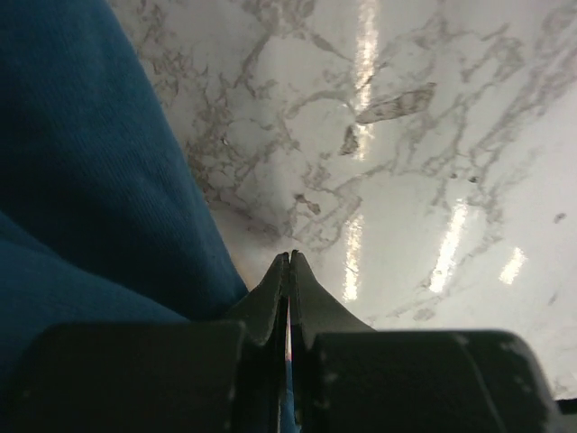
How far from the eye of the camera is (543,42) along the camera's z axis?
0.363 ft

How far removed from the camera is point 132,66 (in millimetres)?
99

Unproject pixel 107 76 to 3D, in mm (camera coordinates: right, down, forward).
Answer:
(-50, -38, 95)

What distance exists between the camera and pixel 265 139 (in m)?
0.124

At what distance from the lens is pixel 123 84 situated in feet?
0.319

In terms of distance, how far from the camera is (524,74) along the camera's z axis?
0.117 metres

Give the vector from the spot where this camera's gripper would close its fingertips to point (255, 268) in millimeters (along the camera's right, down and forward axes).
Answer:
(-16, 5, 18)

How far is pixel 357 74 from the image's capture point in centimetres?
11.2

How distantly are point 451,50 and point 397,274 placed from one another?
10.8cm

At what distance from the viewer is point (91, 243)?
0.327ft

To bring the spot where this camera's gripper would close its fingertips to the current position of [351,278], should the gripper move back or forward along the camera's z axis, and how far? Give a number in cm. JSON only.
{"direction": "forward", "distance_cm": 2.9}

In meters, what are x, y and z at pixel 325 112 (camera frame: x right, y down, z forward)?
(0.011, -0.036, 0.120)

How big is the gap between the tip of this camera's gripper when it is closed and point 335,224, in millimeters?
26

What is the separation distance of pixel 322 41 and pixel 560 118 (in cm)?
9.5

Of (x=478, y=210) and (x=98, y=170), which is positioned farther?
(x=478, y=210)

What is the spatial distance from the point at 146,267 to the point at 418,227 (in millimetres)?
115

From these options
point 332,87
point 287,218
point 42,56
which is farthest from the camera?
point 287,218

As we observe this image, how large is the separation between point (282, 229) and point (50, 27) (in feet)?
0.330

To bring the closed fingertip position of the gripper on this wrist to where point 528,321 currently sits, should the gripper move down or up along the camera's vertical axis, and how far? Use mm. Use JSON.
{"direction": "down", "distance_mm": 48}

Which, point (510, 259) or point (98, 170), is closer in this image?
point (98, 170)

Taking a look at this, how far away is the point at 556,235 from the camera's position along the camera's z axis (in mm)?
172

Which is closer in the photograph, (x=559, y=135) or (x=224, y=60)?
(x=224, y=60)

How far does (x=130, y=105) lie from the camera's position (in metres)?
0.099

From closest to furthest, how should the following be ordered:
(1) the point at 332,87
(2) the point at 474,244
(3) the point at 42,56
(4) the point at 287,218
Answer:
(3) the point at 42,56
(1) the point at 332,87
(4) the point at 287,218
(2) the point at 474,244

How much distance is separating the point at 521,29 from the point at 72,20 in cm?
12.8

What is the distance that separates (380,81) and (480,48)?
0.032 metres

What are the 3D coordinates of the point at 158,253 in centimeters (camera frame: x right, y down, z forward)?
(-4.0, 1.0, 10.5)
